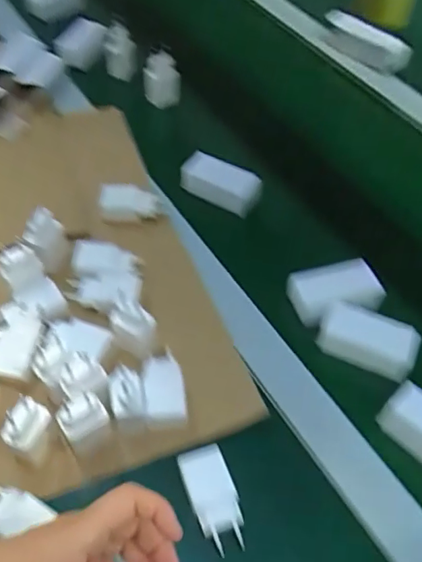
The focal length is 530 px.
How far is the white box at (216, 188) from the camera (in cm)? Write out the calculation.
Opposite edges: (182, 165), (258, 200)
True span ≈ 10.9 cm
Apparent span = sqrt((258 - 182)^2 + (200 - 165)^2) = 84 px
Distance = focal length * true span / apparent span = 530 * 10.9 / 84 = 68.8 cm
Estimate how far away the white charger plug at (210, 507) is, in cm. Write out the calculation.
Opposite edges: (202, 446), (242, 549)
True span ≈ 9.2 cm
Apparent span = sqrt((242 - 202)^2 + (549 - 446)^2) = 110 px
Distance = focal length * true span / apparent span = 530 * 9.2 / 110 = 44.3 cm
